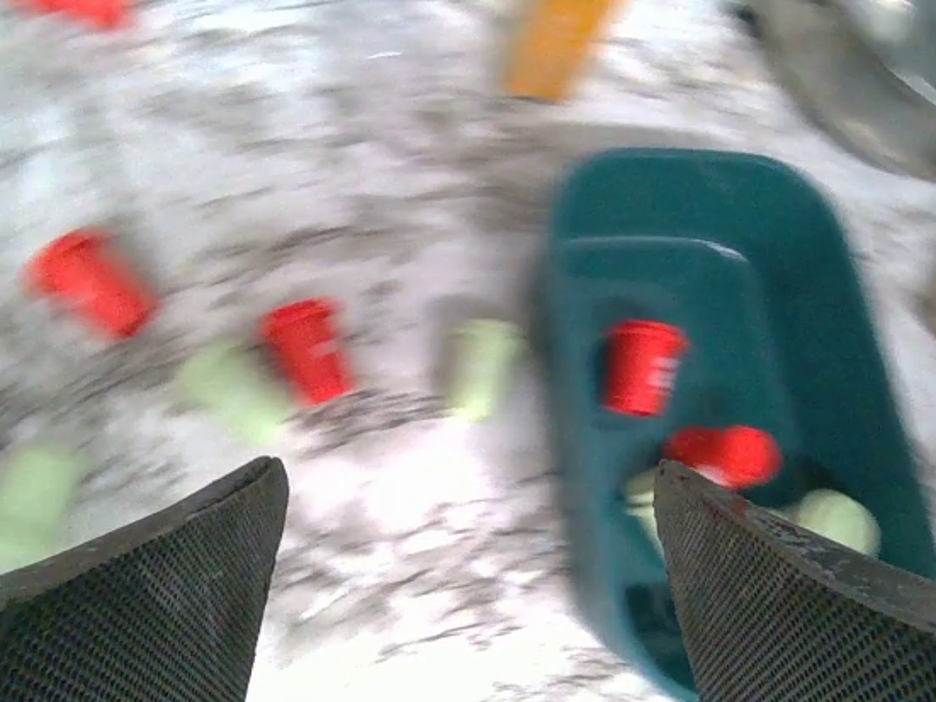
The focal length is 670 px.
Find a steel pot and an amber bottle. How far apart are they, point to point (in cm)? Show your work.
Steel pot: pixel (884, 70), depth ≈ 35.8 cm
Amber bottle: pixel (559, 34), depth ≈ 33.4 cm
Difference across the image ≈ 18.0 cm
Depth difference = 35.8 − 33.4 = 2.4 cm
Straight-line distance = √(difference across the image² + depth difference²) = √(18.0² + 2.4²) = 18.2 cm
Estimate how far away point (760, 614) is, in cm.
9.0
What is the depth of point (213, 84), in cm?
34.0
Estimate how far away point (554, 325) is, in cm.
28.0
